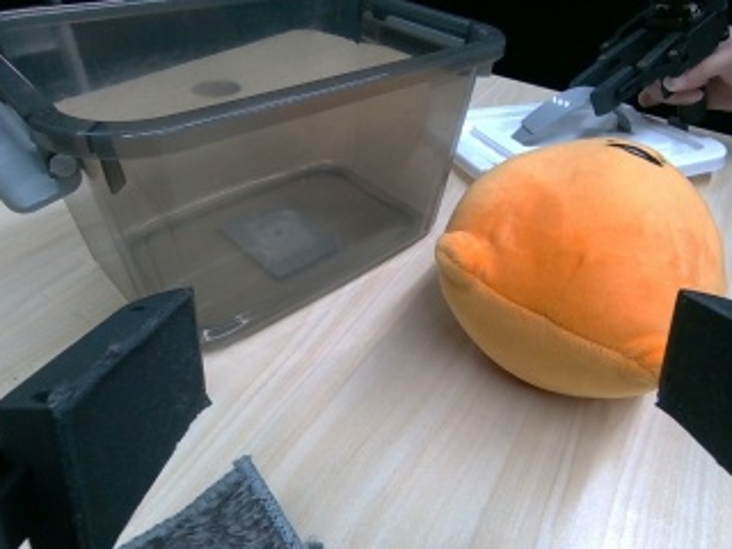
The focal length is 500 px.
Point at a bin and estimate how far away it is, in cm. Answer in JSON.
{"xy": [234, 172], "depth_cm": 19.7}
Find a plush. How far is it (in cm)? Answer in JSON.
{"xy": [584, 268], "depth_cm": 19.1}
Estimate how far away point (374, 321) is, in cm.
27.5
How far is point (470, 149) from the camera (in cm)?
41.5
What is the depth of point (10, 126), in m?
0.19
